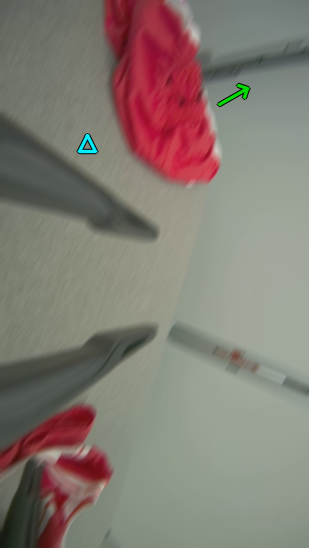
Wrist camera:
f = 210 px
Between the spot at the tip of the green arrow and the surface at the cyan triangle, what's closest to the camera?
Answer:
The surface at the cyan triangle sits closer.
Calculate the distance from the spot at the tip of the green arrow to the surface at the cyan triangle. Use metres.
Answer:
Estimated: 0.865m.
